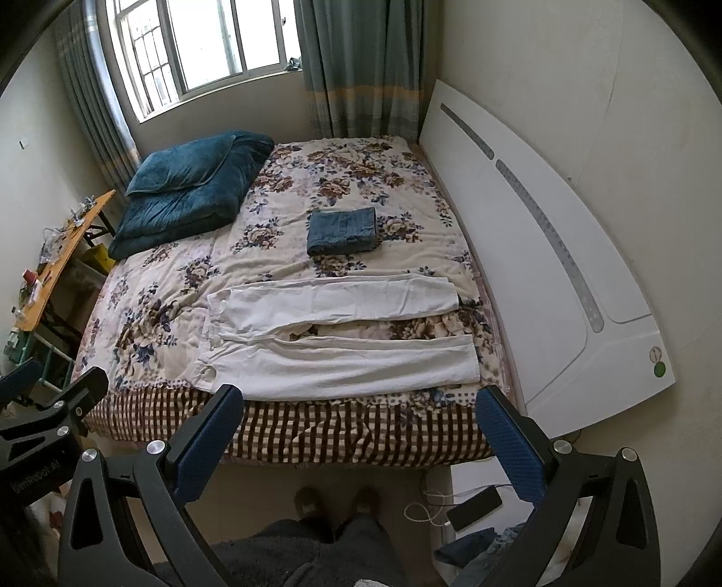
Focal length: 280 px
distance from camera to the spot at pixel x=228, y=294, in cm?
90cm
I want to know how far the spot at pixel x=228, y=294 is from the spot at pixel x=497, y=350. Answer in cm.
90cm
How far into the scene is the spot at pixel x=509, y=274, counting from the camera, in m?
0.80m
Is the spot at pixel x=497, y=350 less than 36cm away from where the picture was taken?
no
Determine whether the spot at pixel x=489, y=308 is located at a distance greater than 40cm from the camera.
yes
